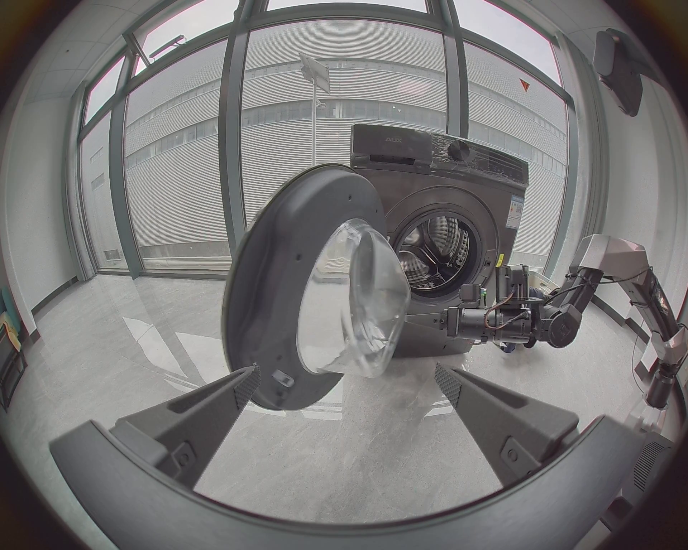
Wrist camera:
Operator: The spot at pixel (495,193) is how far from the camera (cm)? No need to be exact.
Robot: about 44 cm
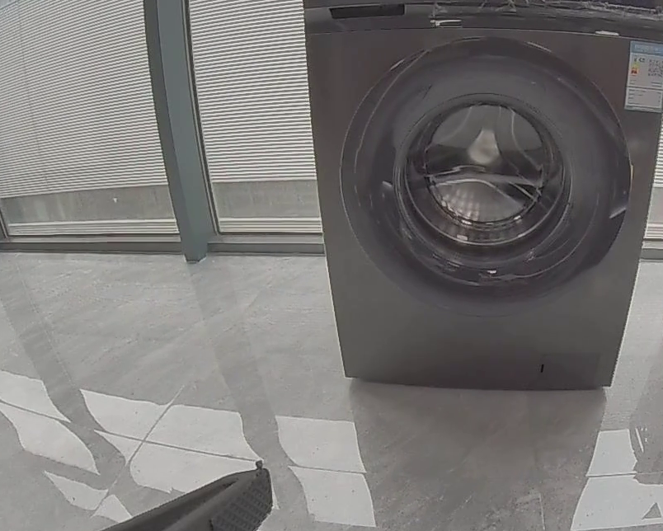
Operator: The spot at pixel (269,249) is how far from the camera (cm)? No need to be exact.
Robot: about 171 cm
